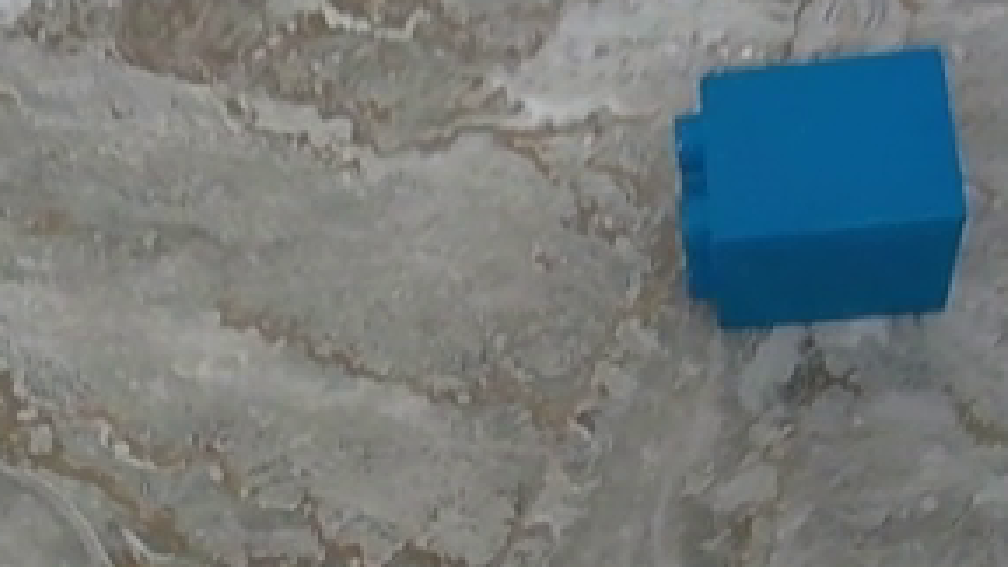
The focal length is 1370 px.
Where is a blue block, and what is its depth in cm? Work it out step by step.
Pixel: (820, 197)
Endpoints: (683, 202), (959, 177)
Span in pixels = sqrt((959 - 683)**2 + (202 - 177)**2) = 277 px
Actual span ~ 4.2 cm
Depth = focal length * actual span / span in pixels = 1370 * 4.2 / 277 = 20.8 cm
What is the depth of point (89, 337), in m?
0.27
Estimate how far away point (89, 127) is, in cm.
29.0
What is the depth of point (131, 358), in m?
0.27
